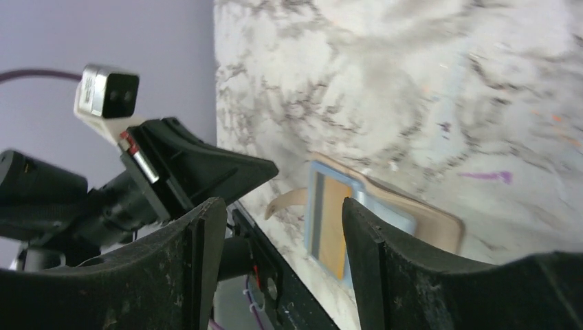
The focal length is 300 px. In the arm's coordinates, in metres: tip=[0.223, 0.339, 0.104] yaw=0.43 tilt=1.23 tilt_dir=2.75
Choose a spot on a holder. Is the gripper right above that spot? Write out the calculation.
Holder: at (426, 220)
Where the gripper would land: (413, 187)
Offset right in the picture ≈ 0.011 m
Offset up in the picture ≈ -0.019 m
Picture right, in the arm's axes = (cos(yaw), sin(yaw)) = (cos(0.43), sin(0.43)) = (0.909, 0.417)
Picture up, in the arm's axes = (-sin(yaw), cos(yaw)) = (-0.417, 0.909)
Move = offset right × picture right + offset up × picture up = 0.011 × (0.909, 0.417) + (-0.019) × (-0.417, 0.909) = (0.018, -0.013) m
Goal = tip + move = (0.223, 0.339) + (0.018, -0.013) = (0.241, 0.326) m
Length of the move = √(0.018² + (-0.013)²) = 0.022 m
Lined up (within 0.02 m)? 0.022 ≥ 0.02, so no
